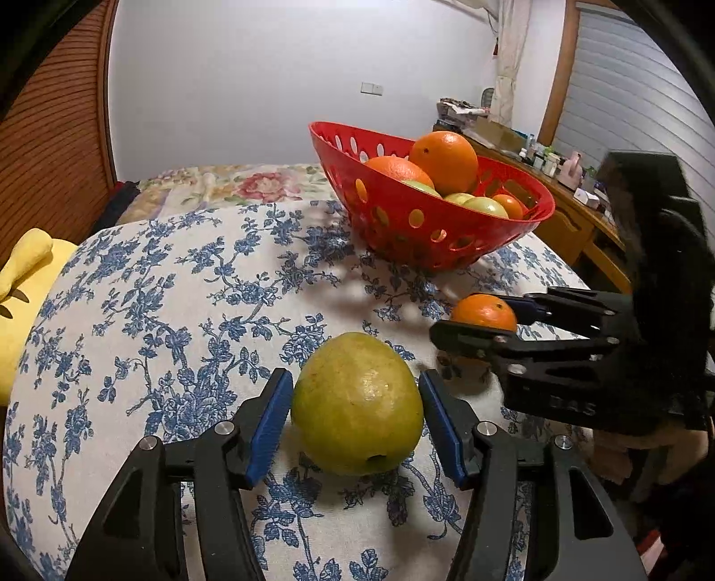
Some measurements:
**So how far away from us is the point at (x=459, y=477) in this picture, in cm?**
6.2 centimetres

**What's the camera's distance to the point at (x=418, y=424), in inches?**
3.9 inches

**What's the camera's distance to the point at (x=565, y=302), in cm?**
14.1 centimetres

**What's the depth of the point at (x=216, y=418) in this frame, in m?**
0.124 metres

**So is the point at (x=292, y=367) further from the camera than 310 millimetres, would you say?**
Nope

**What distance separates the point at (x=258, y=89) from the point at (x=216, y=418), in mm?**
1976 millimetres

